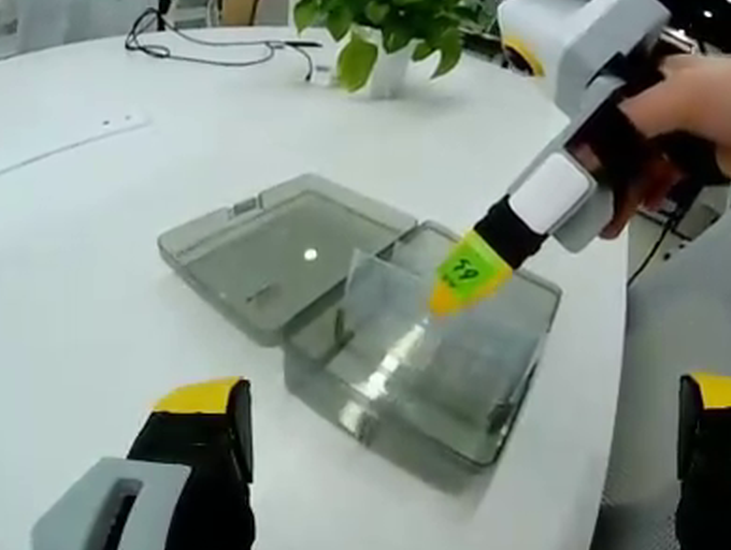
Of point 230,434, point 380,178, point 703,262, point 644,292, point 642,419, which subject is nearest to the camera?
point 230,434

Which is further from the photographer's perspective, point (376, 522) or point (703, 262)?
point (703, 262)

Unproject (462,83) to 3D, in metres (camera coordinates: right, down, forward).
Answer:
(0.260, -0.540, 0.992)

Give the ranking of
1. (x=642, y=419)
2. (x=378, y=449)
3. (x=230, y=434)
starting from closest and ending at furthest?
(x=230, y=434)
(x=378, y=449)
(x=642, y=419)

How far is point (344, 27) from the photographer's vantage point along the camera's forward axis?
0.565 m

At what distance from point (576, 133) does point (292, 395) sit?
7.56 inches

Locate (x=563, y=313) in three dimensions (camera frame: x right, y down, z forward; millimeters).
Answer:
(165, 37, 304)

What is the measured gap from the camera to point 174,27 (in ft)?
6.886

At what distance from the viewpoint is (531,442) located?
20.7 centimetres

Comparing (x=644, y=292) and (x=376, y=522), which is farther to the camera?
(x=644, y=292)

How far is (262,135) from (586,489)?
0.474 m

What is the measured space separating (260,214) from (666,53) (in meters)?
0.283

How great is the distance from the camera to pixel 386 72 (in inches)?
24.85

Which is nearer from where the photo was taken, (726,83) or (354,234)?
(726,83)

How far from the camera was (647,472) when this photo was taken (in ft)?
0.596

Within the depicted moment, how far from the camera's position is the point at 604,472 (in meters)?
0.189

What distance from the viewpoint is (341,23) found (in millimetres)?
561

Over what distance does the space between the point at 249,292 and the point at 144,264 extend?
0.100m

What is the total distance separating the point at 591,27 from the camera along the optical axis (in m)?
0.116

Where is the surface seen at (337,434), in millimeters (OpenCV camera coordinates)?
(-18, 85, 199)

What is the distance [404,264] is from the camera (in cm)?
28.0

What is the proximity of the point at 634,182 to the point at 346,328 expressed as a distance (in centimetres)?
17.7

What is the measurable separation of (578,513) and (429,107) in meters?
0.702
